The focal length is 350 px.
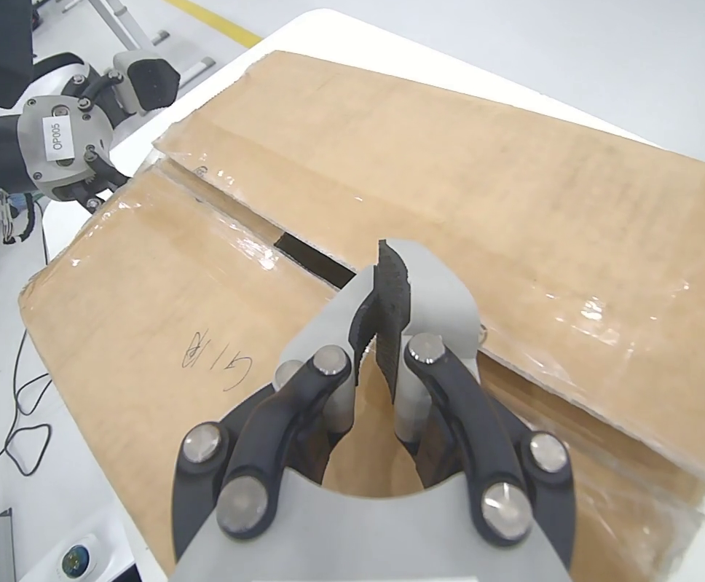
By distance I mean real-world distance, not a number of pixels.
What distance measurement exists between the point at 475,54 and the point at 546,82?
0.33 metres

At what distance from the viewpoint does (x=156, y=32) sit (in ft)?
7.25

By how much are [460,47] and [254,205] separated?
1.59 metres

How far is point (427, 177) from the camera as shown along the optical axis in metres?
0.16

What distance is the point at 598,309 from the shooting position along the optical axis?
0.361 feet

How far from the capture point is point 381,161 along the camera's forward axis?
0.17 m

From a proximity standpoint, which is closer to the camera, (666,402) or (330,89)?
(666,402)

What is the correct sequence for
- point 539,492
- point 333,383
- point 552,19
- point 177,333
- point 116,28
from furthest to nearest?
point 116,28, point 552,19, point 177,333, point 333,383, point 539,492

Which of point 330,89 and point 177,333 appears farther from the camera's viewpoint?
point 330,89

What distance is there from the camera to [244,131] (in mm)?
214

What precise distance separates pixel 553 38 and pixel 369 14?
35.66 inches

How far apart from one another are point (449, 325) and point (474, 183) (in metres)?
0.08

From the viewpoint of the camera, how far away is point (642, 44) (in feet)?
3.58

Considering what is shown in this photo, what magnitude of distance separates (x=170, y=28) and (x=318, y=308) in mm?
2895

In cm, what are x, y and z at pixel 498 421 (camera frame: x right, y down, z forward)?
(2.9, 2.7, 7.1)

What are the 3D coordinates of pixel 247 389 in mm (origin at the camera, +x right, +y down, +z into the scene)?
(-42, 39, 144)

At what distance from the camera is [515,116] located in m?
0.16

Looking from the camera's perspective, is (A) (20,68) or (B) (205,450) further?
(A) (20,68)

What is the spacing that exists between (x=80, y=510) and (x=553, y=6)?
96.51 inches

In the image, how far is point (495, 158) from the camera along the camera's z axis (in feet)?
0.49

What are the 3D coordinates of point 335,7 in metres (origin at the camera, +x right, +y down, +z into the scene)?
(-0.108, -1.496, 1.736)

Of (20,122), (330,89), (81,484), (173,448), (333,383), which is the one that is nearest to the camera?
(333,383)

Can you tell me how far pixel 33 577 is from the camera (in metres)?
0.61
